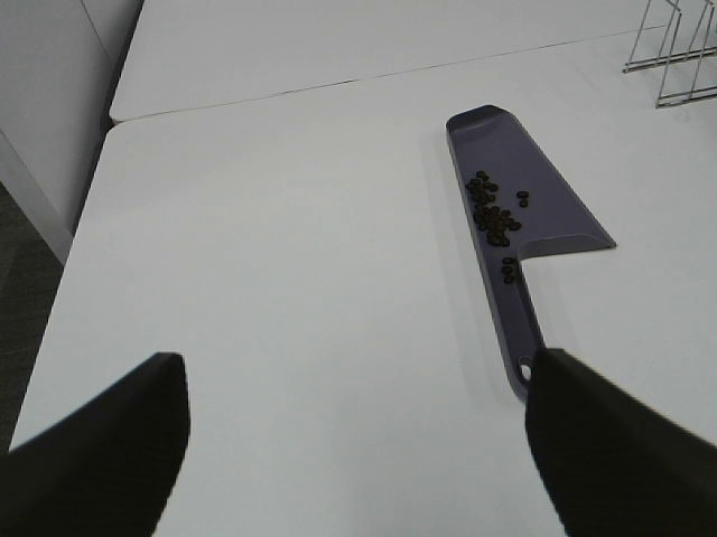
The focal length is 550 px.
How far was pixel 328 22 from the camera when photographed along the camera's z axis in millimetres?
762

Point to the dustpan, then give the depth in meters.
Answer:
(553, 208), 0.494 meters

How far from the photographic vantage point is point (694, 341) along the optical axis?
1.285 ft

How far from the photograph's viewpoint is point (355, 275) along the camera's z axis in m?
0.47

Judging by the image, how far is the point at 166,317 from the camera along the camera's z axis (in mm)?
458

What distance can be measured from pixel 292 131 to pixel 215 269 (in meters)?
0.20

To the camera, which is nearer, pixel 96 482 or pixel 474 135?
pixel 96 482

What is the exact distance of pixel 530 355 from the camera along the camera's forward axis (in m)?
0.40

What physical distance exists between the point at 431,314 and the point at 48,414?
0.29 m

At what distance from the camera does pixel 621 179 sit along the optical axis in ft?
1.67

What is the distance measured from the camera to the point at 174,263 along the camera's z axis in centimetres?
49.7

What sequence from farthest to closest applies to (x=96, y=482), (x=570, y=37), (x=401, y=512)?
(x=570, y=37)
(x=401, y=512)
(x=96, y=482)

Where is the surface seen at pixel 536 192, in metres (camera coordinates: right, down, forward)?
(0.165, -0.047, 0.510)

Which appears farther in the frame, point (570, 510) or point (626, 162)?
point (626, 162)

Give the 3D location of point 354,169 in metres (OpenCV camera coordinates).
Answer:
(-0.002, -0.075, 0.556)

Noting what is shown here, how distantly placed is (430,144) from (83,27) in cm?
46.7

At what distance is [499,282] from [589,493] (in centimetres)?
36.0

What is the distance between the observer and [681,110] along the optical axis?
0.56 metres
